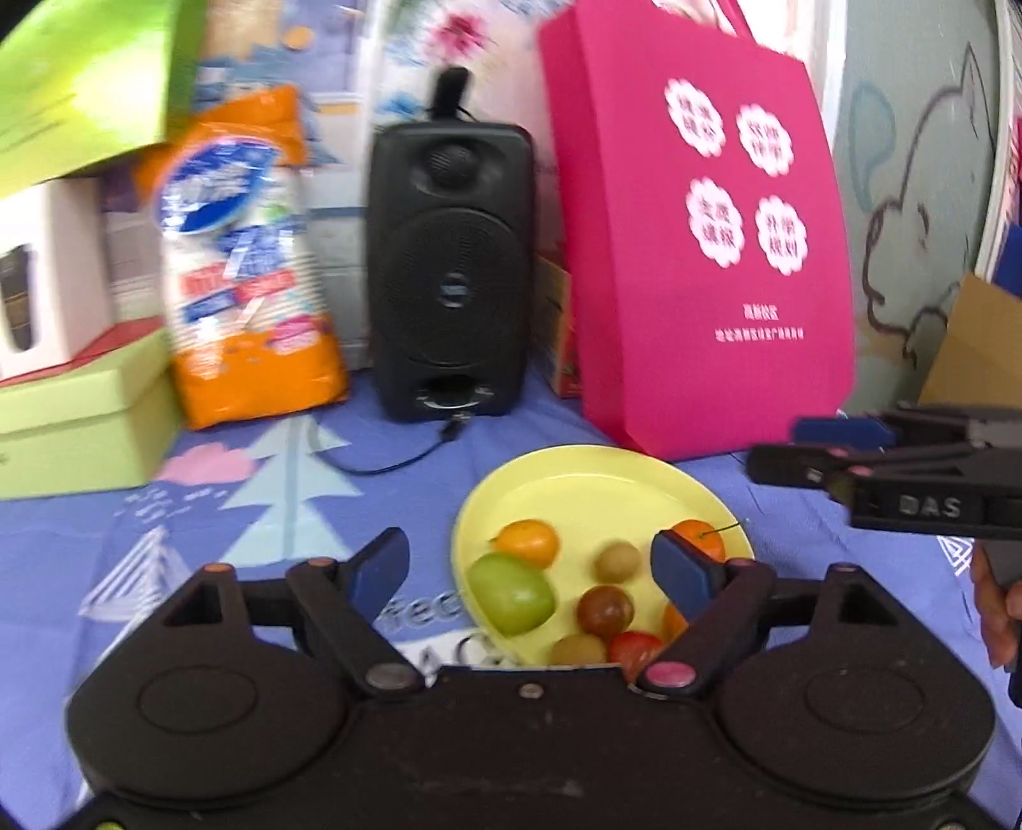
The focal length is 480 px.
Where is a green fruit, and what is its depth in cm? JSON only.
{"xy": [516, 597], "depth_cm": 22.1}
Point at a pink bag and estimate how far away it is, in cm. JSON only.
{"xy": [708, 249], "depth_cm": 33.4}
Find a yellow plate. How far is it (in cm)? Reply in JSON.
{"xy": [598, 494], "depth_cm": 33.2}
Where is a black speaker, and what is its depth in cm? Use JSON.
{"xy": [452, 188], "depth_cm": 30.1}
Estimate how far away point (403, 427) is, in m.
0.37
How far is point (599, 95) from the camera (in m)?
0.28
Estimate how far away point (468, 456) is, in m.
0.35
